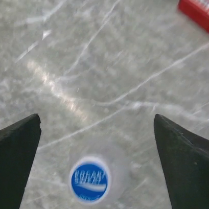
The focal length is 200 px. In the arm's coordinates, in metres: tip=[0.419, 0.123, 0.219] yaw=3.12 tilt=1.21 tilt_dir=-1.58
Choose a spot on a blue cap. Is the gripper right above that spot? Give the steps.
Blue cap: pixel (90, 180)
Where the gripper would land: (103, 144)
Gap right in the picture ~ -0.003 m
Gap up in the picture ~ -0.041 m
Picture right, in the arm's axes = (cos(yaw), sin(yaw)) = (cos(3.12), sin(3.12)) = (-1.000, 0.022)
Picture up, in the arm's axes = (-sin(yaw), cos(yaw)) = (-0.022, -1.000)
Move = gap right * picture right + gap up * picture up = -0.003 * (-1.000, 0.022) + (-0.041) * (-0.022, -1.000) = (0.004, 0.041) m
New position = tip + move = (0.419, 0.123) + (0.004, 0.041) = (0.423, 0.164) m
Distance to move = sqrt(0.004**2 + 0.041**2) = 0.041 m
Lined up (within 0.02 m)? 0.041 >= 0.02, so no
